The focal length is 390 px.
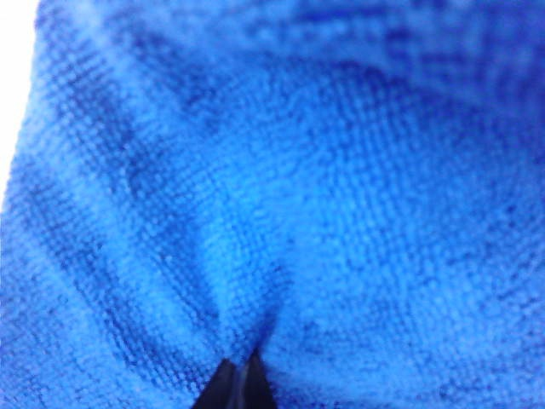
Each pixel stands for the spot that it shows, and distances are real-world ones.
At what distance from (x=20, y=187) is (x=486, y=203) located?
0.347 feet

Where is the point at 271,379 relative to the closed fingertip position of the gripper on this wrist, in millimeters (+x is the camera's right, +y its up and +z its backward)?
(7, -7, -2)

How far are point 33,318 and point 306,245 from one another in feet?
0.244

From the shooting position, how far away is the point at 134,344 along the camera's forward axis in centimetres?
10.0

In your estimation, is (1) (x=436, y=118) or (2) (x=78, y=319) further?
(2) (x=78, y=319)

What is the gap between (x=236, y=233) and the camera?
9.2 centimetres

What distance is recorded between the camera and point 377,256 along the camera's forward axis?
86mm

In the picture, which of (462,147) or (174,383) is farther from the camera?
(174,383)

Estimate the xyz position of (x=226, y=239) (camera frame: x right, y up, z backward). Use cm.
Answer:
(-1.2, -0.9, -9.3)

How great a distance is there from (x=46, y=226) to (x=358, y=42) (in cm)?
8.4

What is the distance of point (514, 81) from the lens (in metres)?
0.076

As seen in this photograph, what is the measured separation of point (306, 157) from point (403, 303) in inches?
1.55

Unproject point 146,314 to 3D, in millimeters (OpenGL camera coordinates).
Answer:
(-33, -28, -99)

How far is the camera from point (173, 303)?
0.097m

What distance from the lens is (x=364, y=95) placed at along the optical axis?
0.081m

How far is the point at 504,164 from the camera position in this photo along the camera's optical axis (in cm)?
8.0

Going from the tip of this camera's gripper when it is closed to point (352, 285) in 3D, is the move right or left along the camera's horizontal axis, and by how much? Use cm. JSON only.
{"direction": "right", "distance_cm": 2.6}

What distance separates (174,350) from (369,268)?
54 mm

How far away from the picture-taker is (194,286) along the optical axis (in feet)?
0.313

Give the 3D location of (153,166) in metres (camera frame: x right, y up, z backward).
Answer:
(-0.029, 0.009, -0.091)

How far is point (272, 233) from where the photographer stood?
0.296 ft

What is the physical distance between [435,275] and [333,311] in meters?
0.024

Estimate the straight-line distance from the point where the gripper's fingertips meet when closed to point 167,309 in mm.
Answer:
21
